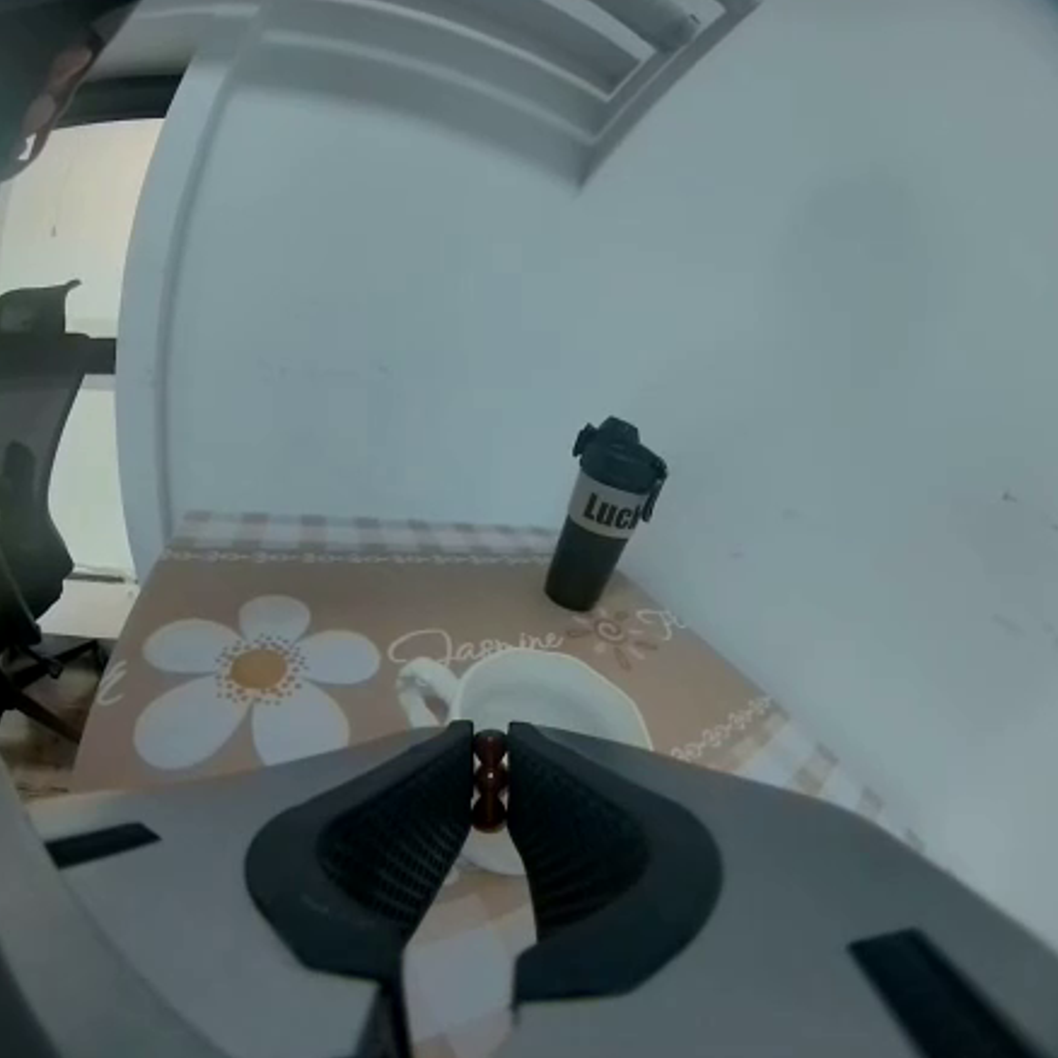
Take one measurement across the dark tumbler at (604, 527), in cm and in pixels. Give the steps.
True size ≈ 20.0 cm
Opposite edges: (587, 609), (627, 424)
Size in the image = sqrt((627 - 587)^2 + (609 - 424)^2) = 189 px
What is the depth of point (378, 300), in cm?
75.0
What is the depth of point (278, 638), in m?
0.258
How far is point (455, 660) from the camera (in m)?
0.289
